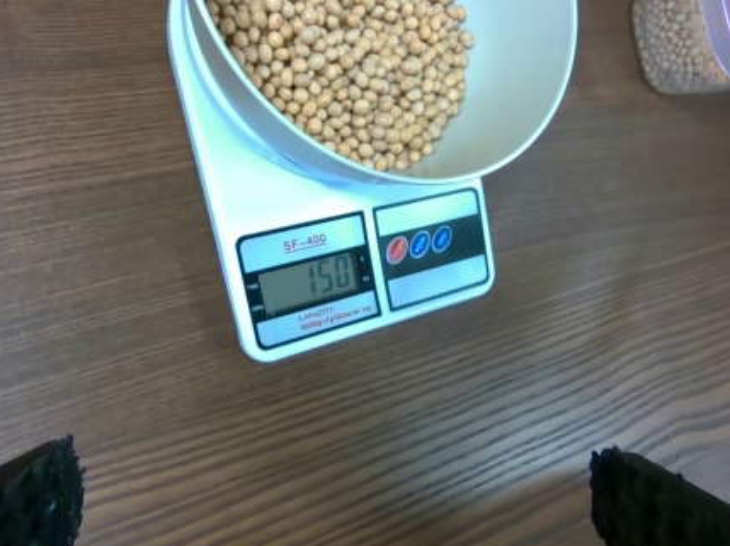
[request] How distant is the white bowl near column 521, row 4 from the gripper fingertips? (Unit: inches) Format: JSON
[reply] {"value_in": 9.5}
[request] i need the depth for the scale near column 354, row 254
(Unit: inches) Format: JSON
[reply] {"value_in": 11.0}
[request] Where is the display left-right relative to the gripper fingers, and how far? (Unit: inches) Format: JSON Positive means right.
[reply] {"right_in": -0.9}
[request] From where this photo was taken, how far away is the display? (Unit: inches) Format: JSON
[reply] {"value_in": 10.6}
